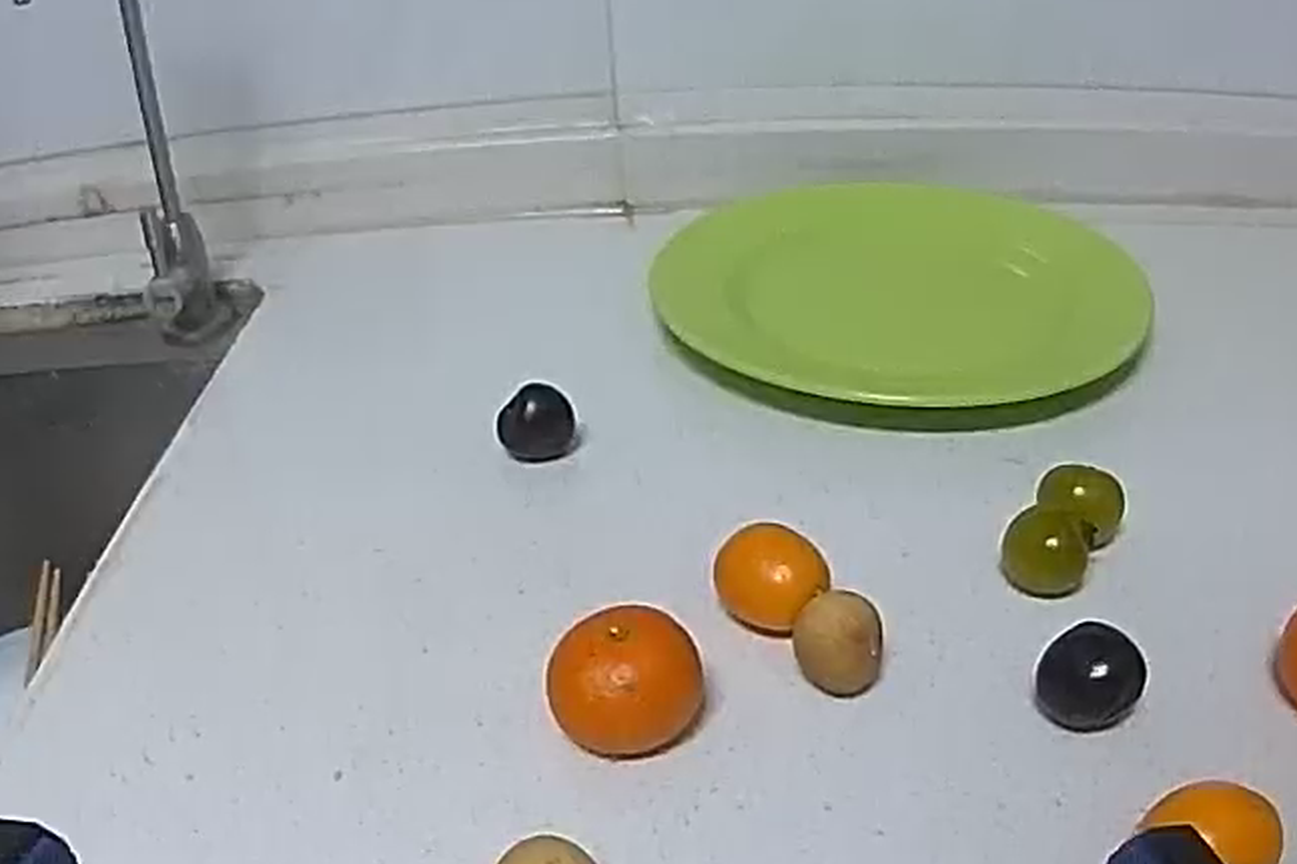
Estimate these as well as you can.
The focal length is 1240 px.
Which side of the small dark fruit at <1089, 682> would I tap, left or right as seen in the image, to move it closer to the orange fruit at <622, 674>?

Right.

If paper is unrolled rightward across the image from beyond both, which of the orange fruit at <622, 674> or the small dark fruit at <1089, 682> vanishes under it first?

The orange fruit.

